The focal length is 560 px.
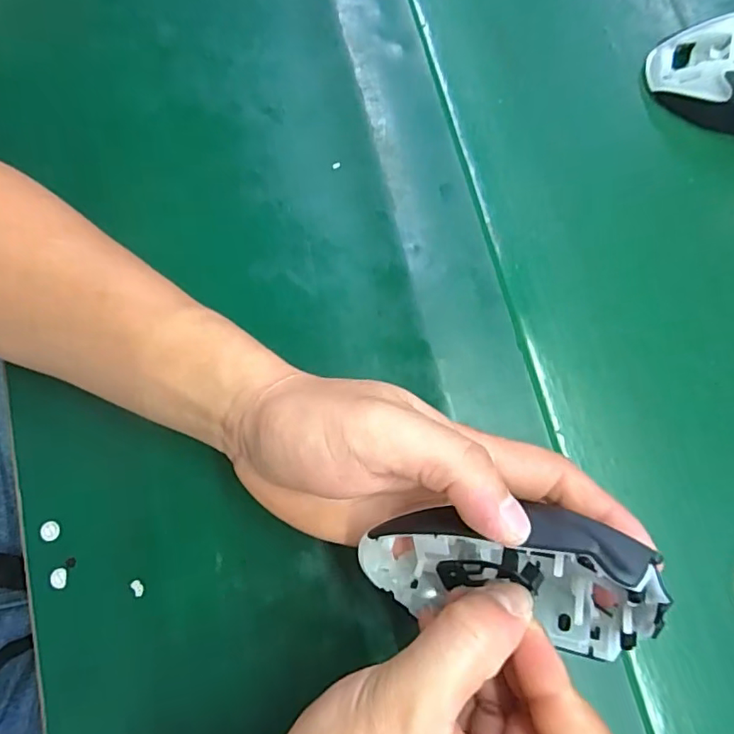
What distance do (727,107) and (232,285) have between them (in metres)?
0.324

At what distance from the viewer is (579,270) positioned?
353 mm

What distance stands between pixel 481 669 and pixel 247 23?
1.335 feet

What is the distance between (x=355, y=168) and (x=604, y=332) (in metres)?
0.185

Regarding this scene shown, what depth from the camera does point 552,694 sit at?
19.0 cm

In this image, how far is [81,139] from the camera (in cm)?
35.9

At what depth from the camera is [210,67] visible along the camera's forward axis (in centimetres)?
37.4

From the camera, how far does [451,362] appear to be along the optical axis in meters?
0.330

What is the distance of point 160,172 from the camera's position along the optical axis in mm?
352

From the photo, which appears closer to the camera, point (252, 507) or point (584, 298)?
point (252, 507)

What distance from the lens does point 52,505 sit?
1.001ft

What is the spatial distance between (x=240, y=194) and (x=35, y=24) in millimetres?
196

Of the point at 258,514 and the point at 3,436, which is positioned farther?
the point at 3,436

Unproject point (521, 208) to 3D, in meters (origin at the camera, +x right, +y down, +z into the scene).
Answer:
(0.098, -0.101, 0.363)

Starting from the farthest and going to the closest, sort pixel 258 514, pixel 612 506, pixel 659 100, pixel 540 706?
pixel 659 100
pixel 258 514
pixel 612 506
pixel 540 706

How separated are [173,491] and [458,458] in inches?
7.30

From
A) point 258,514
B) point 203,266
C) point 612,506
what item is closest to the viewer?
point 612,506

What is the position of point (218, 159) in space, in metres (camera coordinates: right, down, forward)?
(-0.096, -0.132, 0.357)

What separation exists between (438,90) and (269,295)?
0.588 feet

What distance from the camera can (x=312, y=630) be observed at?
28.9 centimetres

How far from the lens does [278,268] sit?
0.341 metres

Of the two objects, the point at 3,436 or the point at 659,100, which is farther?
the point at 3,436

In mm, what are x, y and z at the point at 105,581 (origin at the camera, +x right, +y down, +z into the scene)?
(-144, 118, 297)
